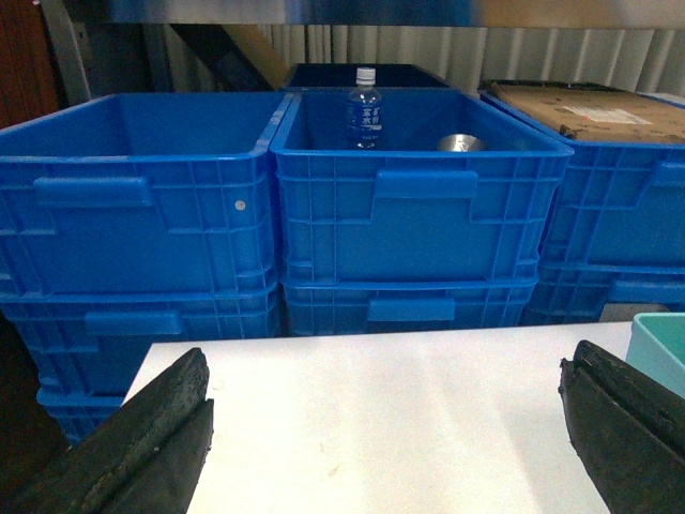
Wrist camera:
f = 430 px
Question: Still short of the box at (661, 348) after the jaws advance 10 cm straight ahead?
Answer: Yes.

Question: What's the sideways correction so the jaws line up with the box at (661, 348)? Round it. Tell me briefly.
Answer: 24 cm to the right, roughly.

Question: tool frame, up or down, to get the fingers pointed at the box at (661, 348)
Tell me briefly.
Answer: Move the gripper down.

